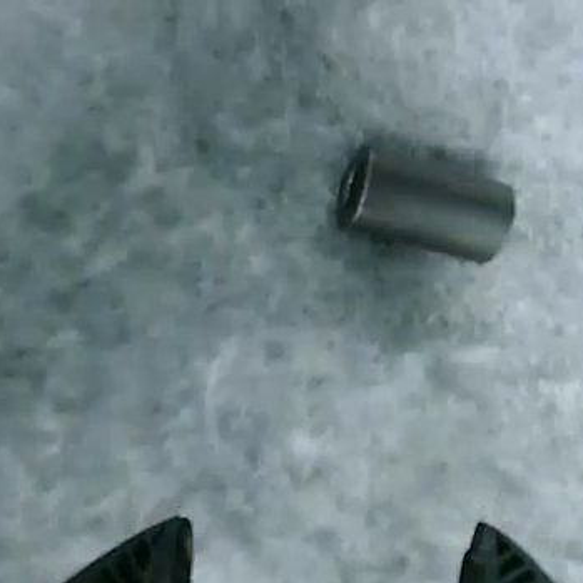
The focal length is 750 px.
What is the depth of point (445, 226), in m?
0.152
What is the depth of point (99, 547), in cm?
15.4
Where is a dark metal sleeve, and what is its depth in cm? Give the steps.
Position in the image: (395, 196)
Opposite edges: (341, 183), (510, 225)
Apparent size = √((510 − 341)² + (225 − 183)²) = 174 px
True size ≈ 3.5 cm
Depth = focal length × true size ÷ apparent size = 750 × 3.5 ÷ 174 = 15.1 cm
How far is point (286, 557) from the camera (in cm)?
16.2
